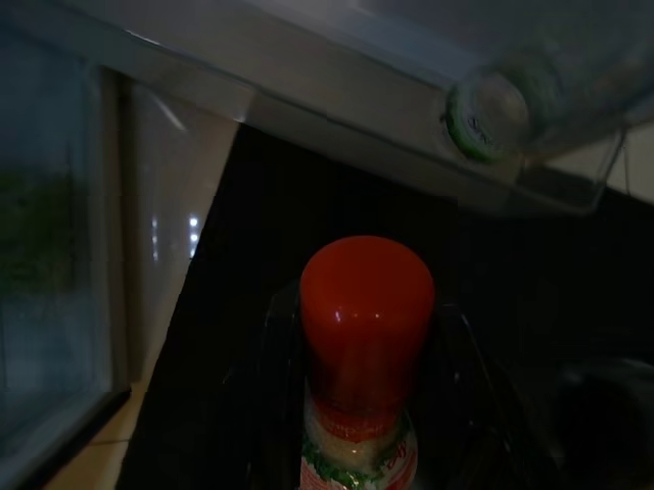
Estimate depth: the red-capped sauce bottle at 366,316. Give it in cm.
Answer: 6.9 cm
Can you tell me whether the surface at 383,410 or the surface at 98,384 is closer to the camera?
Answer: the surface at 383,410
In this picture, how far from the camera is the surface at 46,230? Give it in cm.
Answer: 43.9 cm
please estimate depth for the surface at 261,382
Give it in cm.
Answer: 6.8 cm
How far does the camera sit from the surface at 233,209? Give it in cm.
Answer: 57.9 cm
